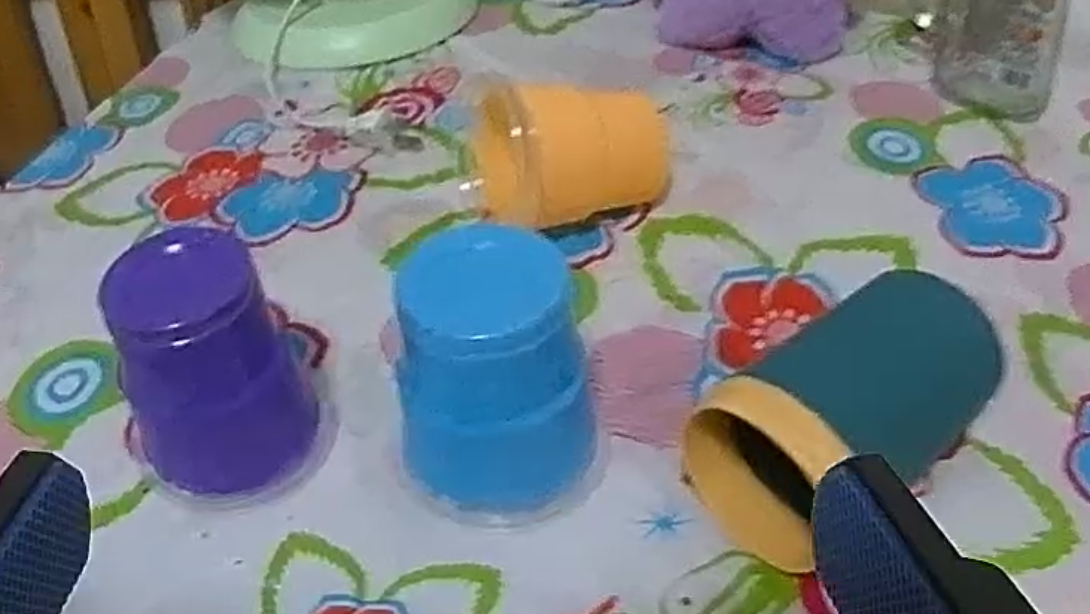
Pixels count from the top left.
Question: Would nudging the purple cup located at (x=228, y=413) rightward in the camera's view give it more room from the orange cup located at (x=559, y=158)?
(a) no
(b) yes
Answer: (a) no

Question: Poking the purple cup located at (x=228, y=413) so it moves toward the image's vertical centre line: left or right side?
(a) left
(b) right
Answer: (a) left

